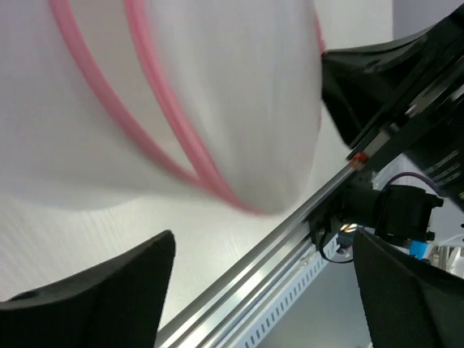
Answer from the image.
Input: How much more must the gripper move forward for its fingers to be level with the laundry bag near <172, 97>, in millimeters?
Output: 160
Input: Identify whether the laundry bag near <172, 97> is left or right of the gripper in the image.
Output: left
